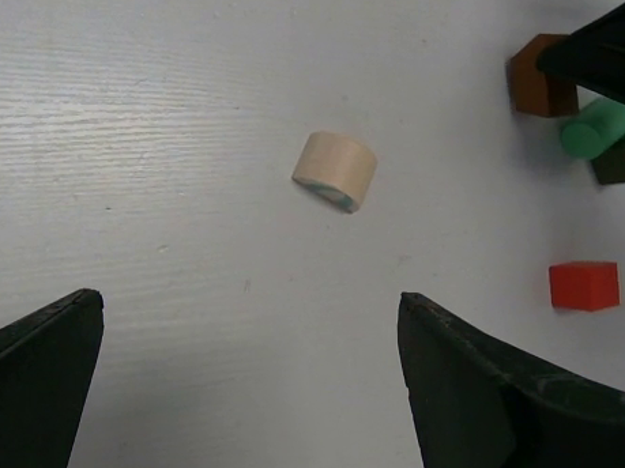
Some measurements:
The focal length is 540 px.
Input: Suppose the gripper slides to the right. Is it moving away from the pale green block @ (605, 127)? Return a boolean.
Output: false
Input: which way from the jaws is the cream block @ (334, 169) in the image, right or left?
Output: right
Input: Moving forward 7 cm, would the gripper's fingertips stop short of the cream block @ (334, 169)? Return a boolean.
Output: true
